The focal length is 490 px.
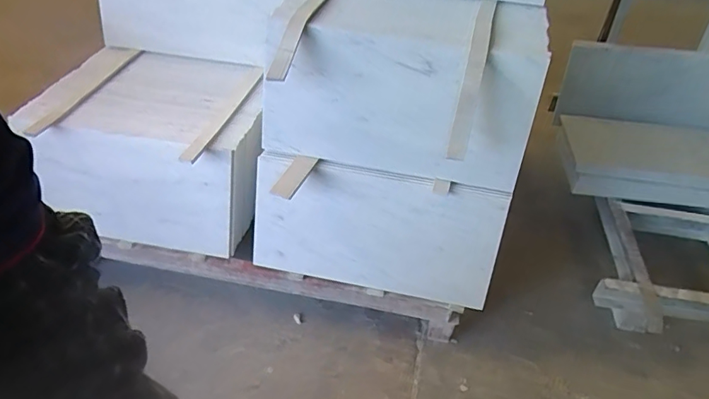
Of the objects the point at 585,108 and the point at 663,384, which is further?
the point at 585,108

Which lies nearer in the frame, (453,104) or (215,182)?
(453,104)

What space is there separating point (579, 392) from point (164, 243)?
3.661 ft

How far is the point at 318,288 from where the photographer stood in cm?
131.3

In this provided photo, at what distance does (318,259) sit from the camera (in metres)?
1.26

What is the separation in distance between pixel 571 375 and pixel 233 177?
1.00 meters

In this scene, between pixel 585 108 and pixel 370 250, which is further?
pixel 585 108

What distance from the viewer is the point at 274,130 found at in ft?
3.76

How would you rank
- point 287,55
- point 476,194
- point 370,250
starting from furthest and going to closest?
point 370,250, point 476,194, point 287,55

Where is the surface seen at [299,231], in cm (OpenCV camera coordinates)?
(-14.1, 8.1, 125.2)

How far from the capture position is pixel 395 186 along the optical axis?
1.15 metres

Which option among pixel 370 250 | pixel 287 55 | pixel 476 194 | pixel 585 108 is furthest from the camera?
pixel 585 108

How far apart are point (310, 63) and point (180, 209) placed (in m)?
0.50

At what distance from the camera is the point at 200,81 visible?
139.4 cm

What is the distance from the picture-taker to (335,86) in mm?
1086

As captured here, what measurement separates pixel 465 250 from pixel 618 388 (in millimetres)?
537

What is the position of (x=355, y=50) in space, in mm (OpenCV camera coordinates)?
(2, -316, 1046)

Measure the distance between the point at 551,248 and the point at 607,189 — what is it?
0.28 meters

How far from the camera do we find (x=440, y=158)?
1099 millimetres

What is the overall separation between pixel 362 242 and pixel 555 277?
1.963ft

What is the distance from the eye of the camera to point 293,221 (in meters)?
1.25

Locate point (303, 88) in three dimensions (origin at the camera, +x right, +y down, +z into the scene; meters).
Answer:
(-0.116, -0.249, 1.106)

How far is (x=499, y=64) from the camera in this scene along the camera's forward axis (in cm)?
96.2
